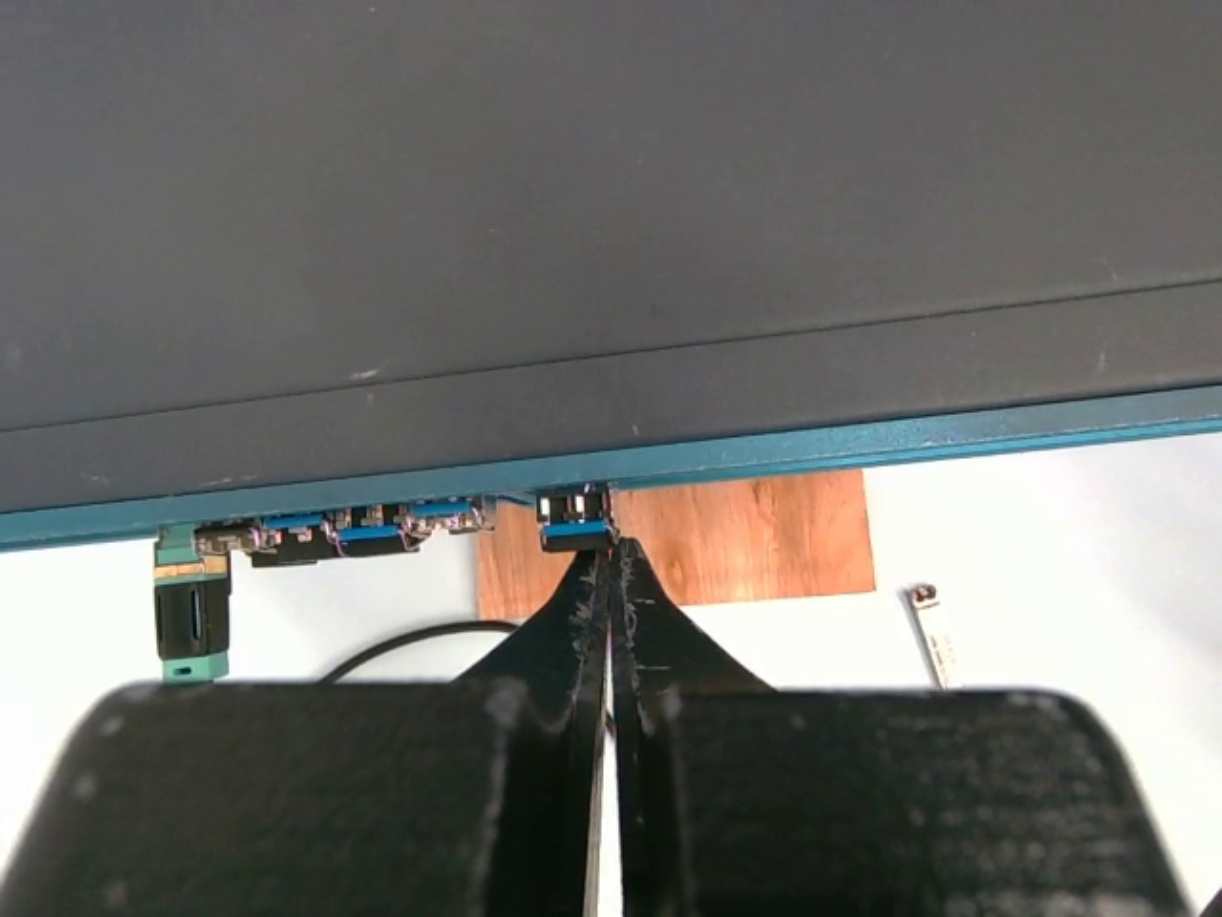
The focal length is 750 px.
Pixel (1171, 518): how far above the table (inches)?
0.0
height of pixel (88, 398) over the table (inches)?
11.9
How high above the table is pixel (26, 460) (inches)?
11.9
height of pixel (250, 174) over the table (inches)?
12.0
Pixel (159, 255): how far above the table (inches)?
12.0
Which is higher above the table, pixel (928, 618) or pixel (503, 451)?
pixel (503, 451)
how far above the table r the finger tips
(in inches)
11.1
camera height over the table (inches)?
17.0
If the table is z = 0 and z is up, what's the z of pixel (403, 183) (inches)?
12.1
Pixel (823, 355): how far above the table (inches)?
12.2
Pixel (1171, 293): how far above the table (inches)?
12.4
